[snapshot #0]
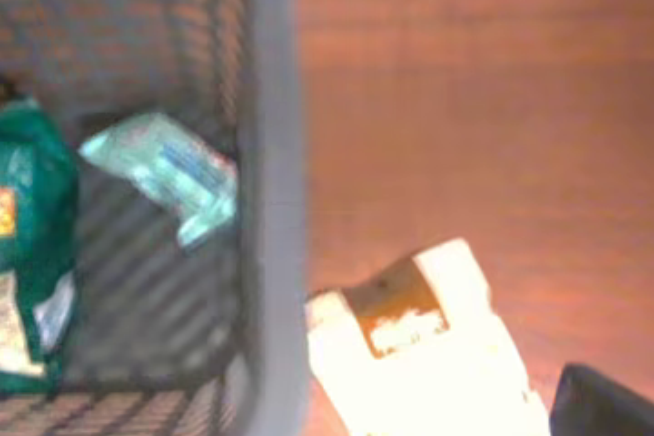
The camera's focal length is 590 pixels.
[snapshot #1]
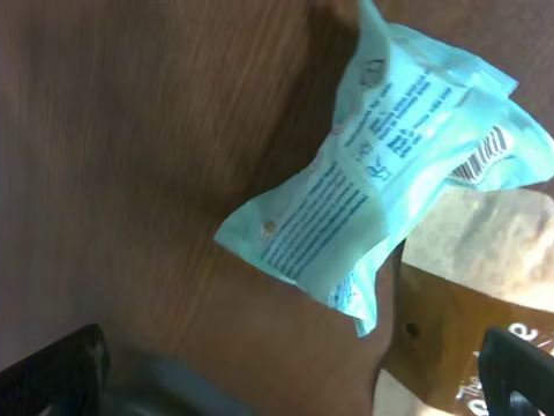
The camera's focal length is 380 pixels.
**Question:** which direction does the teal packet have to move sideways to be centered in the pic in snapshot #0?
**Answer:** right

